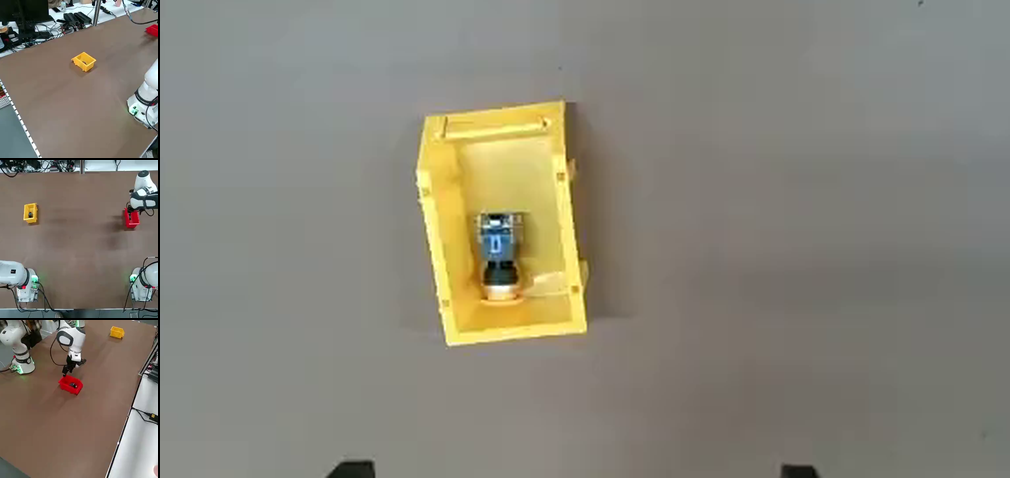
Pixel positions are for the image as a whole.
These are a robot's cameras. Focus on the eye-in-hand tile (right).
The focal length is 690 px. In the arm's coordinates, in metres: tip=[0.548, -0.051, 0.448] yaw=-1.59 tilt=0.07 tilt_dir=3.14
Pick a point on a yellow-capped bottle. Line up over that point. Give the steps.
Yellow-capped bottle: at (497, 256)
Spot straight below the gripper: (616, 212)
Gap right in the image ≈ -0.096 m
Gap up in the image ≈ -0.031 m
Image right, in the arm's axes = (cos(yaw), sin(yaw)) = (cos(-1.59), sin(-1.59)) = (-0.019, -1.000)
Image up, in the arm's axes = (-sin(yaw), cos(yaw)) = (1.000, -0.019)
Move = gap right * image right + gap up * image up = -0.096 * (-0.019, -1.000) + (-0.031) * (1.000, -0.019) = (-0.029, 0.097) m
Target = tip + move = (0.548, -0.051) + (-0.029, 0.097) = (0.519, 0.046) m
Distance to move = sqrt((-0.029)^2 + 0.097^2) = 0.101 m
Lined up to begin with (within 0.02 m)? 0.101 >= 0.02, so no
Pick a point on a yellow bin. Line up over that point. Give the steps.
Yellow bin: at (451, 305)
Spot straight below the gripper: (616, 212)
Gap right in the image ≈ -0.126 m
Gap up in the image ≈ -0.061 m
Image right, in the arm's axes = (cos(yaw), sin(yaw)) = (cos(-1.59), sin(-1.59)) = (-0.019, -1.000)
Image up, in the arm's axes = (-sin(yaw), cos(yaw)) = (1.000, -0.019)
Move = gap right * image right + gap up * image up = -0.126 * (-0.019, -1.000) + (-0.061) * (1.000, -0.019) = (-0.059, 0.127) m
Target = tip + move = (0.548, -0.051) + (-0.059, 0.127) = (0.489, 0.076) m
Distance to move = sqrt((-0.059)^2 + 0.127^2) = 0.140 m
Lined up to begin with (within 0.02 m)? 0.140 >= 0.02, so no
